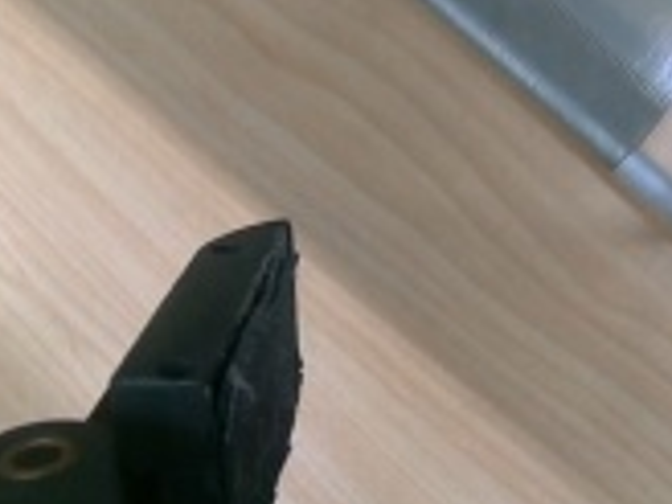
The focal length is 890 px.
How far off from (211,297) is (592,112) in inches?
8.85

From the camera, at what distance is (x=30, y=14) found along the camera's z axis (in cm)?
30.0

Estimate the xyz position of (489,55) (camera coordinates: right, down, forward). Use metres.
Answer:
(0.051, -0.064, 0.287)

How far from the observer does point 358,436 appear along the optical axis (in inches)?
11.48

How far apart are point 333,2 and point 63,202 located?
11.0cm

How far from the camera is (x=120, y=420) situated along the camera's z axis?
7.2 cm

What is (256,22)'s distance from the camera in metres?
0.295

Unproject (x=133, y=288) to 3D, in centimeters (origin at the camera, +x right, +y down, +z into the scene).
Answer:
(-6.4, 1.2, 29.7)

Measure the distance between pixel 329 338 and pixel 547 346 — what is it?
71 mm

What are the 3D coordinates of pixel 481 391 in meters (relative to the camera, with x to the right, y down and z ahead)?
(0.048, 0.045, 0.289)

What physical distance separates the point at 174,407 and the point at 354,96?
0.231m

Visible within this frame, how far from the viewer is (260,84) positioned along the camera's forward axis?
295 mm

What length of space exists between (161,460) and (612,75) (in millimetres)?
247

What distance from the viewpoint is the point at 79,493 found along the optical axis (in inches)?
2.56

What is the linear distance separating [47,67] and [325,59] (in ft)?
0.298

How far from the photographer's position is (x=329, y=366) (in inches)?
11.51

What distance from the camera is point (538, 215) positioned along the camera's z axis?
289 millimetres

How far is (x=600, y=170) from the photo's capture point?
0.288 metres
